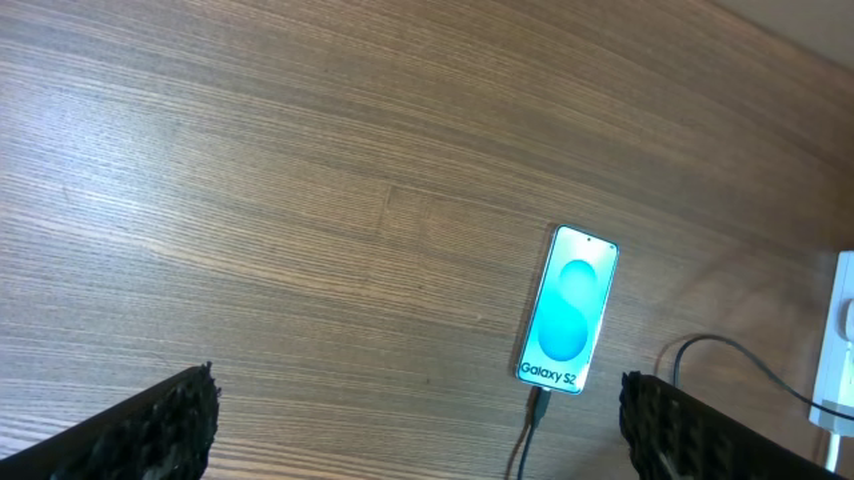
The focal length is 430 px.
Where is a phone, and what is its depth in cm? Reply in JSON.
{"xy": [565, 326], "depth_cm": 39.5}
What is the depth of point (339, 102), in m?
0.352
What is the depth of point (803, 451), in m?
0.482
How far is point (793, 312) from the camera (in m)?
0.482
